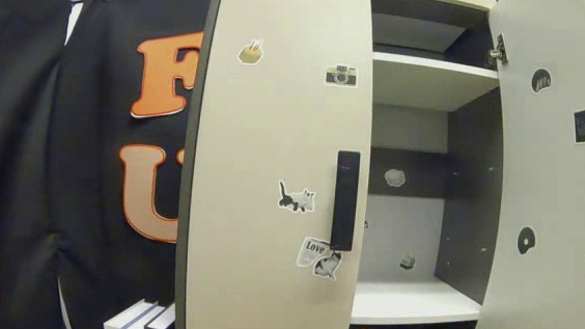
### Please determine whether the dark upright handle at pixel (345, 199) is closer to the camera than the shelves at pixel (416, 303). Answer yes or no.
Yes

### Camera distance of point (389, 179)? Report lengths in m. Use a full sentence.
From the viewpoint of this photo, point (389, 179) is 0.770 metres away.

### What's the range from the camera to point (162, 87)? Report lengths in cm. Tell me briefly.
The distance from the camera to point (162, 87) is 93.3 centimetres.

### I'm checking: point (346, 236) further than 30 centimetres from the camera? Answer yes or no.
Yes

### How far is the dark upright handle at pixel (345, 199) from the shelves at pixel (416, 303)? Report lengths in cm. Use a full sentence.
The straight-line distance between the dark upright handle at pixel (345, 199) and the shelves at pixel (416, 303) is 30.8 centimetres.

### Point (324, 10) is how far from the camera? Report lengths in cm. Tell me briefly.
The distance from the camera to point (324, 10) is 48.8 centimetres.

